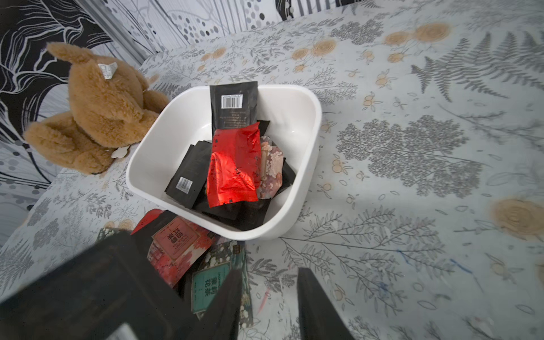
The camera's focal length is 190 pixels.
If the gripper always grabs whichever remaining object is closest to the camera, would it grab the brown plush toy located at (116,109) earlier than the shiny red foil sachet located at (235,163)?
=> no
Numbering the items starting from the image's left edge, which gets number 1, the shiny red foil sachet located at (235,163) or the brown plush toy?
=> the brown plush toy
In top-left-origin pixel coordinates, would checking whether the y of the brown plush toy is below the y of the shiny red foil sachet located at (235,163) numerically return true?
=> yes
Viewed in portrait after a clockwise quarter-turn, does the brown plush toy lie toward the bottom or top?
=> top
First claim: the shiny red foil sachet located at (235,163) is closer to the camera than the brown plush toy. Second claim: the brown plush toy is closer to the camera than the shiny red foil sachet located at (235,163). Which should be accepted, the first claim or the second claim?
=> the first claim
